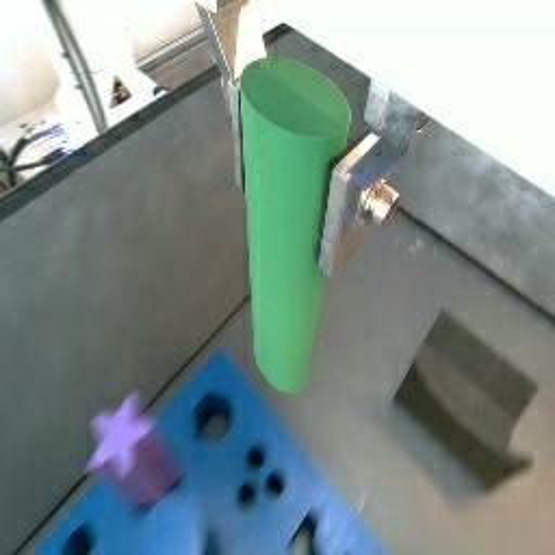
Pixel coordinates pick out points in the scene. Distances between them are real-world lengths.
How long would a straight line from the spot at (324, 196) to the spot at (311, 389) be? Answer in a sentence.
I'd say 312 millimeters.

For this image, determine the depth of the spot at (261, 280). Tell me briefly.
Maybe 172 millimeters.

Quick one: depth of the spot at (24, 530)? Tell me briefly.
Maybe 335 millimeters.

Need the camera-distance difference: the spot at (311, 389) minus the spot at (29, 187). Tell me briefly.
By about 82 millimeters.

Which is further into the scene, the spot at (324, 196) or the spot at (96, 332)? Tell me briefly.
Looks like the spot at (96, 332).

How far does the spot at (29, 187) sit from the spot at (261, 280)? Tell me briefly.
About 298 millimeters apart.

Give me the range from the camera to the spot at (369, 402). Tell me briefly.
Somewhere near 412 millimeters.

